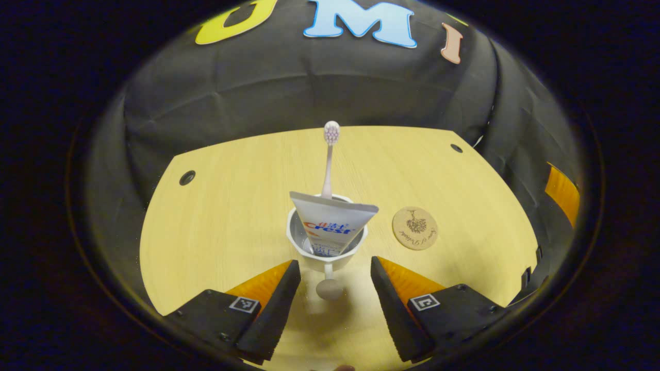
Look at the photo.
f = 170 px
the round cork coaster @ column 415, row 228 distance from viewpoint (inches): 10.0
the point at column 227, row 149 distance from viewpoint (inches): 15.7
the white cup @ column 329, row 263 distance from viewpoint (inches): 5.9
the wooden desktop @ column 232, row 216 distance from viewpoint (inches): 10.1
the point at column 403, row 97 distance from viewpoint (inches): 18.6
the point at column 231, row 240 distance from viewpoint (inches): 8.8
